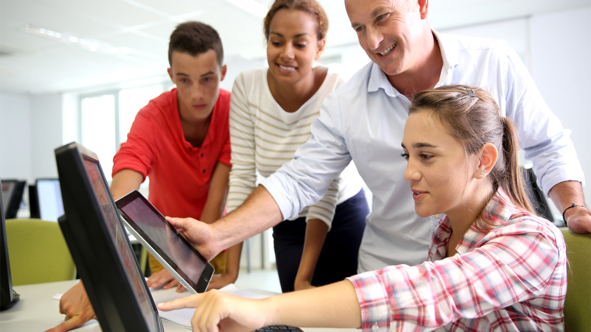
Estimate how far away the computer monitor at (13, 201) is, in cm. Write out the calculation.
Opposite edges: (13, 179), (14, 218)
Real size ≈ 31.5 cm
Apparent size = √((14 − 13)² + (218 − 179)²) = 39 px
Focal length ≈ 420 px
Depth = focal length × real size / apparent size = 420 × 31.5 / 39 = 339.2 cm
